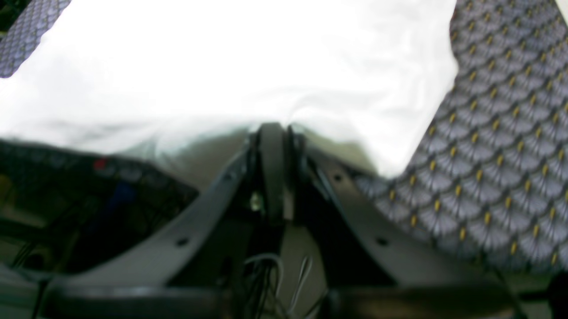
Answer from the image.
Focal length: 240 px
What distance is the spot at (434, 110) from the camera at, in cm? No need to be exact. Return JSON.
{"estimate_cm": 27}

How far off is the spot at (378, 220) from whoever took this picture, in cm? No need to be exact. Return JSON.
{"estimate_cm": 6}

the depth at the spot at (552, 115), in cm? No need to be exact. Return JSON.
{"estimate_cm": 25}

